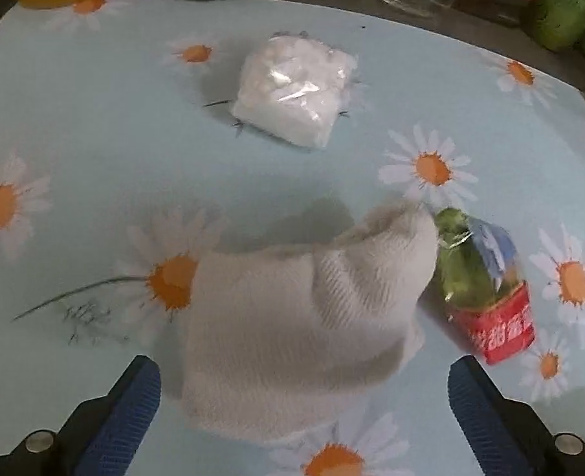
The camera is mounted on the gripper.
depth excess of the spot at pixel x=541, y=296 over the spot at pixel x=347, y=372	5.2 centimeters
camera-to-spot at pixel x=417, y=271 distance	12.4 centimeters
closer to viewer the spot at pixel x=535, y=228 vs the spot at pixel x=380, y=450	The spot at pixel x=380, y=450
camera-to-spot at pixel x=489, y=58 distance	23.7 centimeters
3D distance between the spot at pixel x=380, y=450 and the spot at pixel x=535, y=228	14.2 centimeters
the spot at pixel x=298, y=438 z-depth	14.0 centimeters
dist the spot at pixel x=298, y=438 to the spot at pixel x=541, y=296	13.9 centimeters
